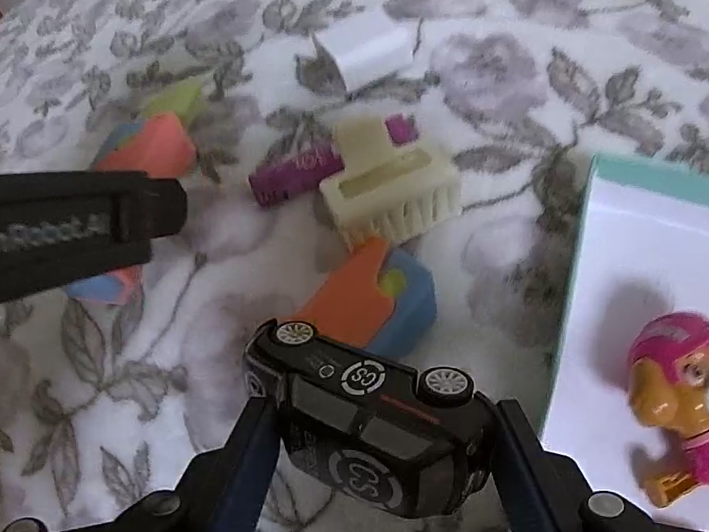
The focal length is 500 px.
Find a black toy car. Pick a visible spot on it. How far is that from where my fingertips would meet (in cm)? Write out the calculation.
Where the fingertips would meet: at (381, 413), depth ≈ 12.9 cm
Black toy car: at (369, 424), depth ≈ 10.1 cm
Ahead = object depth - fingertip depth = 10.1 - 12.9 = -2.8 cm
Right of the fingertips ≈ -0.3 cm
Down from the fingertips ≈ -0.6 cm
Distance = √(ahead² + right² + down²) = √((-2.8)² + (-0.3)² + (-0.6)²) = 2.9 cm
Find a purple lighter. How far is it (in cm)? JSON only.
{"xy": [293, 175], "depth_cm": 22.4}
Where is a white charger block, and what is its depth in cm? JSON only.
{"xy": [369, 54], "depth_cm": 24.0}
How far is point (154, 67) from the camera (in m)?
0.312
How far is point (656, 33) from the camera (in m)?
0.249
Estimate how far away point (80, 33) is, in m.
0.381
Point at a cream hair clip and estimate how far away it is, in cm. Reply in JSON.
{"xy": [393, 191], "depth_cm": 18.6}
